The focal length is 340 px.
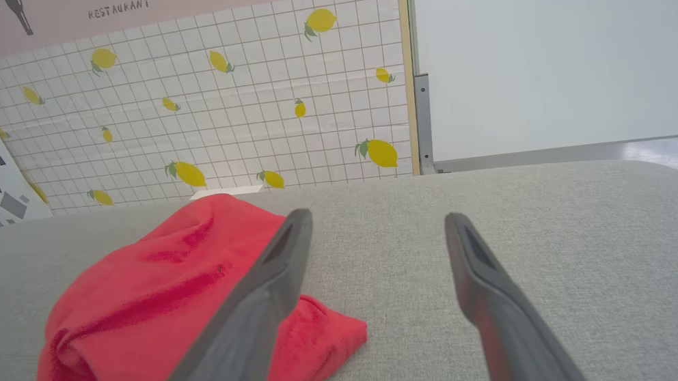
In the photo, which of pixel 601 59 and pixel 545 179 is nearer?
pixel 545 179

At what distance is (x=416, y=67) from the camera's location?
39.36 inches

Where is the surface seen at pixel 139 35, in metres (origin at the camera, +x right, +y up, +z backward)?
(-0.510, 0.398, -0.887)

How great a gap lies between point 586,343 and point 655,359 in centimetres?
3.7

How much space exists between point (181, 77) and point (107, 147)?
1.170 ft

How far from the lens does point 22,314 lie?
0.322 meters

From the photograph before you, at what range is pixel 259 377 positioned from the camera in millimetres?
70

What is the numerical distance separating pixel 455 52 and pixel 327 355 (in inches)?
38.71

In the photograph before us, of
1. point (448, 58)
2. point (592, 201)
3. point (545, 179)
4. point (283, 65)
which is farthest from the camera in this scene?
point (448, 58)

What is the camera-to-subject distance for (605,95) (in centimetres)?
96.1

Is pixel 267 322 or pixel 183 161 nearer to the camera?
pixel 267 322

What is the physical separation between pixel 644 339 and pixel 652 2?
3.658 feet

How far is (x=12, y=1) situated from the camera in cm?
87.8

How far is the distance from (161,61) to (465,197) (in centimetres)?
88.6

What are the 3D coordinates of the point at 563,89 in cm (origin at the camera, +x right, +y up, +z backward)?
(69.0, 31.0, -97.2)

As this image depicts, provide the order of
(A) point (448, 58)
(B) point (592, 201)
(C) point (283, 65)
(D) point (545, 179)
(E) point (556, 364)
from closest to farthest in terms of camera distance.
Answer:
1. (E) point (556, 364)
2. (B) point (592, 201)
3. (D) point (545, 179)
4. (C) point (283, 65)
5. (A) point (448, 58)

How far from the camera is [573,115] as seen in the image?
3.294 ft

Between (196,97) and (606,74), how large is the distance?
47.01 inches

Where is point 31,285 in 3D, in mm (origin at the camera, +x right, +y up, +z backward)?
(-320, -99, -364)

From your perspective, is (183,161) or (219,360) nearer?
(219,360)

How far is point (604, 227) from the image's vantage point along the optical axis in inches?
11.16

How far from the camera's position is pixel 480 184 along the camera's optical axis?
1.300 feet

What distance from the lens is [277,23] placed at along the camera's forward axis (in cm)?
83.2
